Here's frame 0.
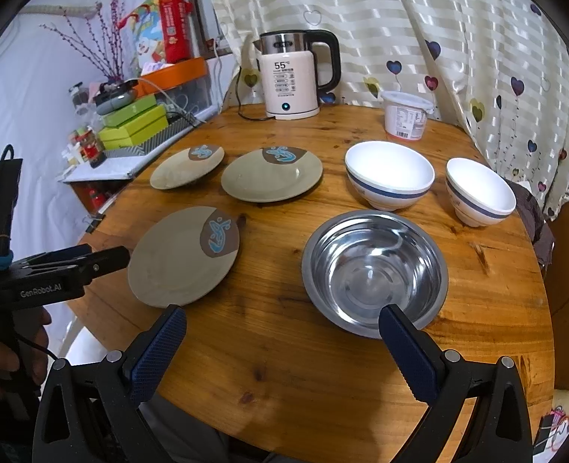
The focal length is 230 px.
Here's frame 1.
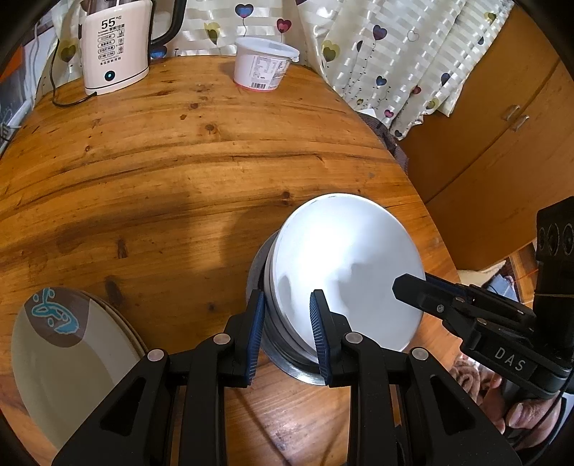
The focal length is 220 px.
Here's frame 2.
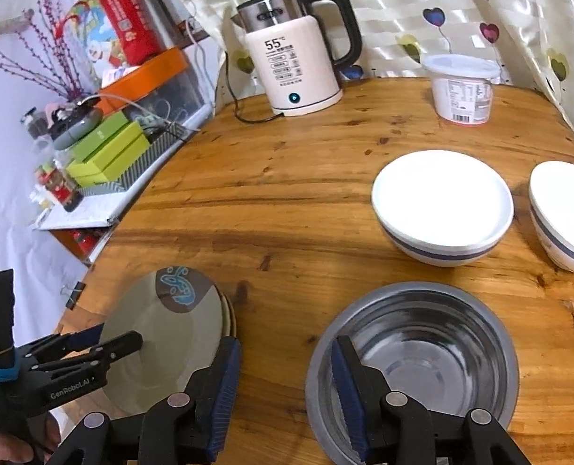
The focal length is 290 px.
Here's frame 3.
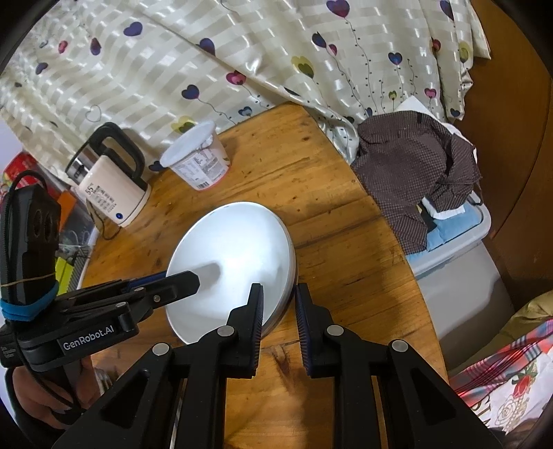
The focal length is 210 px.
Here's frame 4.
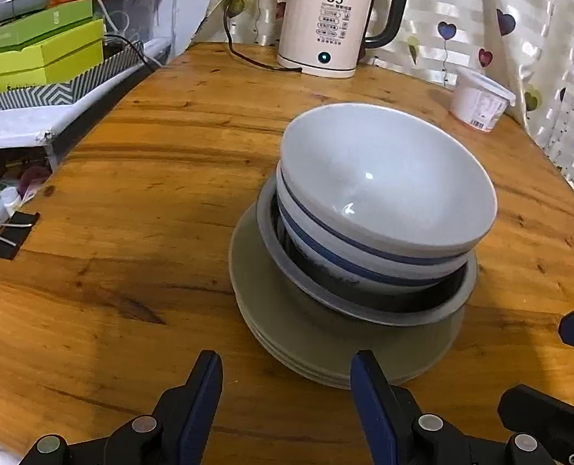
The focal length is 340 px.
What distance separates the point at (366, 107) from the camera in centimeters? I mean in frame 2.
45.3 cm from the camera.

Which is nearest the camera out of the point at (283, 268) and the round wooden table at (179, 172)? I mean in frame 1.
The point at (283, 268).

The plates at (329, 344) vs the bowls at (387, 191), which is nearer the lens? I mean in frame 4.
The nearer one is the plates.

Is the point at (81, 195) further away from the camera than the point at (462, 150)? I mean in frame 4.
Yes.

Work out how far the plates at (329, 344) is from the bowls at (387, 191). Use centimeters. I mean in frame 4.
About 9.3 cm, straight-line.

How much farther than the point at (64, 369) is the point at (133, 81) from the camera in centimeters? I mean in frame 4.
My estimate is 38.9 cm.

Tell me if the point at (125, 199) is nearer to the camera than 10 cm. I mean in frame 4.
No.

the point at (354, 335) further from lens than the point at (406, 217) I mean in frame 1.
No.

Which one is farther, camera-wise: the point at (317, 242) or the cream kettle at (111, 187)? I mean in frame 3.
I'd go with the cream kettle at (111, 187).

